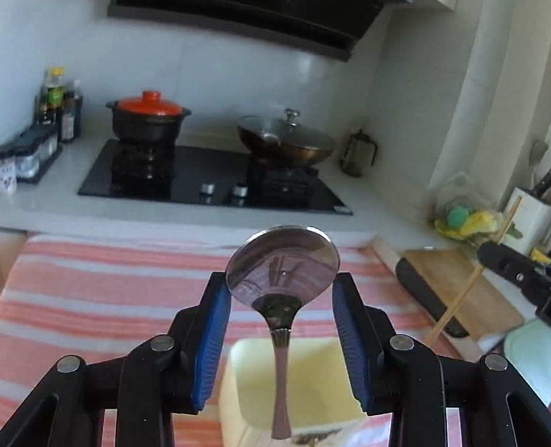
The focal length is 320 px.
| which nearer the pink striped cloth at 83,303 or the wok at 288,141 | the pink striped cloth |
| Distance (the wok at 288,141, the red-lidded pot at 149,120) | 14.9 inches |
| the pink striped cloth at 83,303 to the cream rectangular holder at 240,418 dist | 14.1 inches |
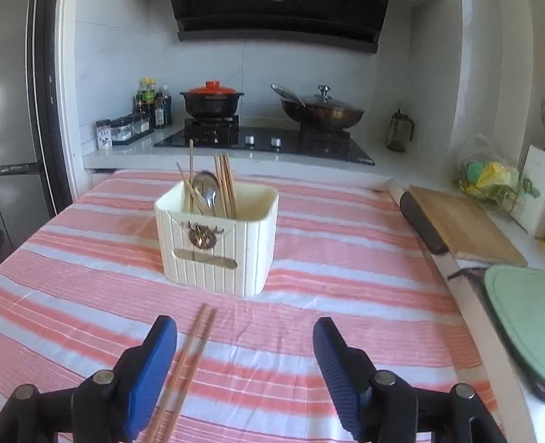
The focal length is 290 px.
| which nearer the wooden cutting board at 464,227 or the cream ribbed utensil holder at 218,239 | the cream ribbed utensil holder |
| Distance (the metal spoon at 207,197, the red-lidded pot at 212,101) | 26.4 inches |
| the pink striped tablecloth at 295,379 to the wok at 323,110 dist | 33.3 inches |
